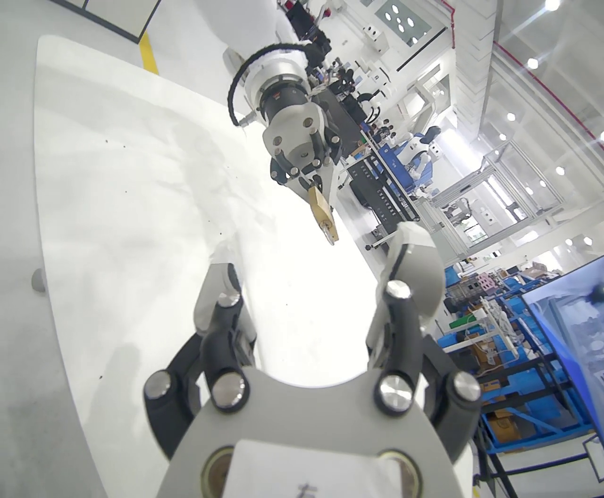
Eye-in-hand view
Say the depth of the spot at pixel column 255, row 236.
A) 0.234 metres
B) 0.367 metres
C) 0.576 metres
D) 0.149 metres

B

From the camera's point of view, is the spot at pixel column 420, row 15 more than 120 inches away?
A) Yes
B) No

A

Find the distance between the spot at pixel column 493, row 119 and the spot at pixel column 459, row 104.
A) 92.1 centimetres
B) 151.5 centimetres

A

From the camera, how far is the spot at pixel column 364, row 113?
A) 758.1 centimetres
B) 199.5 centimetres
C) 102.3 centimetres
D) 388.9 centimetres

D

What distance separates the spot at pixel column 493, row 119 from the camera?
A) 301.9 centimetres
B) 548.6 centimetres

B

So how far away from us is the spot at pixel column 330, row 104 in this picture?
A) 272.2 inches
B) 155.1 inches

B

